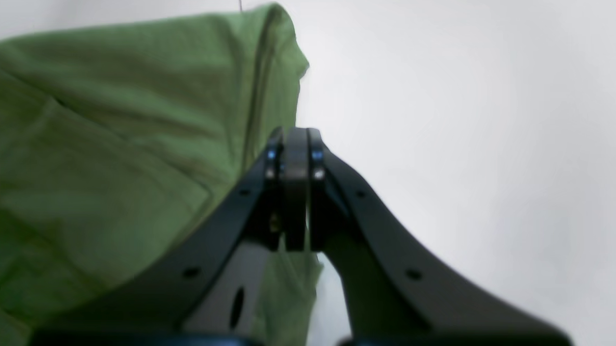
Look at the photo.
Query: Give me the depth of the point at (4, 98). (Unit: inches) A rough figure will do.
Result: About 7 inches.
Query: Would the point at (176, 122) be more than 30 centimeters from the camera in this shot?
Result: No.
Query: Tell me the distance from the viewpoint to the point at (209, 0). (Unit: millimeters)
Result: About 186 millimeters.
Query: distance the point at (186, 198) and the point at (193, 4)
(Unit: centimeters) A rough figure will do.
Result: About 13 centimeters.
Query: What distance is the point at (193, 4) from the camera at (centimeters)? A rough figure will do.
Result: About 19 centimeters.
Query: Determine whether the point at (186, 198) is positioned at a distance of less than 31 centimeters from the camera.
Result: Yes.
